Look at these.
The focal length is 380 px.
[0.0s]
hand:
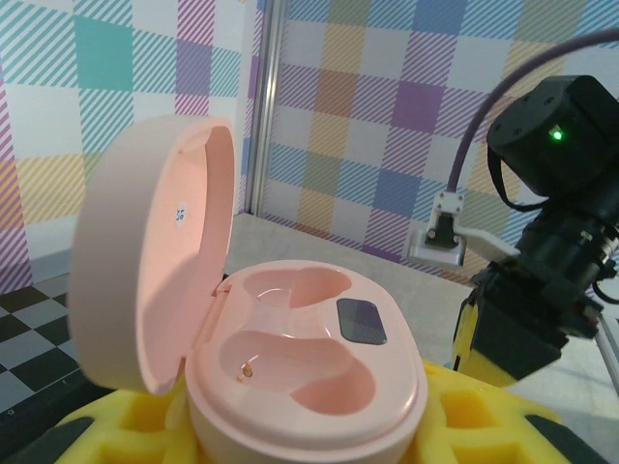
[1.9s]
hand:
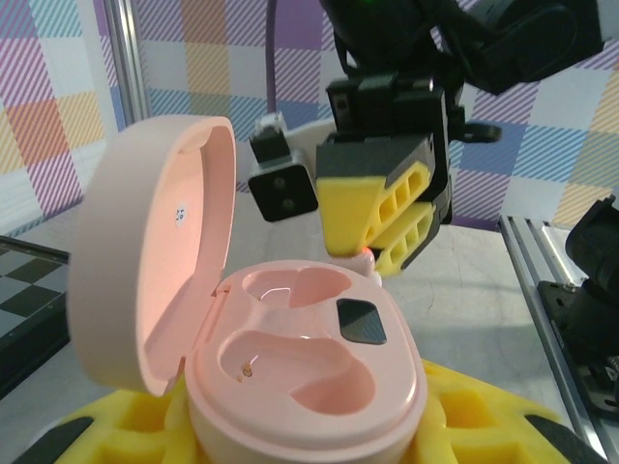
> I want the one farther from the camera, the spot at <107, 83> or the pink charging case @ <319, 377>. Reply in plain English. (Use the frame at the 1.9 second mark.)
I think the spot at <107, 83>.
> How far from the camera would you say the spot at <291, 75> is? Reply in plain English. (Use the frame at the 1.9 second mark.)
68.2 centimetres from the camera.
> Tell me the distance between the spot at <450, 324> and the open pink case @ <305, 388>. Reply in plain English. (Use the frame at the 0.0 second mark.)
56.9 centimetres or so.
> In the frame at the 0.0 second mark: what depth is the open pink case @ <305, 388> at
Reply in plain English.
That's 6.1 centimetres.
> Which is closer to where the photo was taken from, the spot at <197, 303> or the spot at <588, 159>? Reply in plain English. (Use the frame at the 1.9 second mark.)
Should be the spot at <197, 303>.
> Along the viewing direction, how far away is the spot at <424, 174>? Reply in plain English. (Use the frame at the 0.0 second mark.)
The depth is 76.8 centimetres.
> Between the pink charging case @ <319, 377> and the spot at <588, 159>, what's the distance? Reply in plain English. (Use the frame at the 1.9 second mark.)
Roughly 73.0 centimetres.
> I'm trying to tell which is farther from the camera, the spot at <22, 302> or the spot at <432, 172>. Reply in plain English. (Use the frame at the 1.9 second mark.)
The spot at <22, 302>, it's more distant.
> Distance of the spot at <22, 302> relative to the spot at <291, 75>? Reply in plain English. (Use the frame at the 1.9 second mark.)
About 53.5 centimetres apart.
